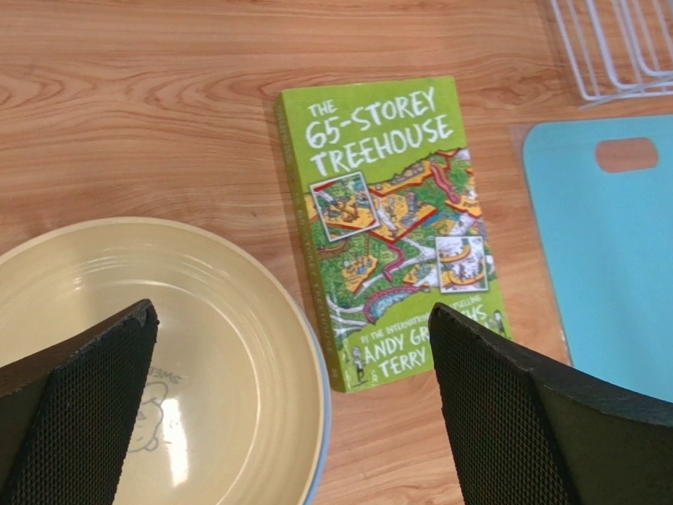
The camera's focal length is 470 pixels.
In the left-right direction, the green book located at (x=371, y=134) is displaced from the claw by 5.2 centimetres to the right.
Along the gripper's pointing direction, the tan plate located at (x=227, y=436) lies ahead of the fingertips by 1.1 centimetres.
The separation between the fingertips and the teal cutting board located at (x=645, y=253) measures 41.6 centimetres.
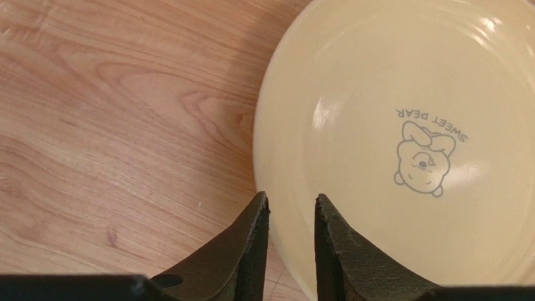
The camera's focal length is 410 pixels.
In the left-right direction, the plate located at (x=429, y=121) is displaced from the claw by 7.3 centimetres to the right.
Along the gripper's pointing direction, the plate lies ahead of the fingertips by 7.3 centimetres.
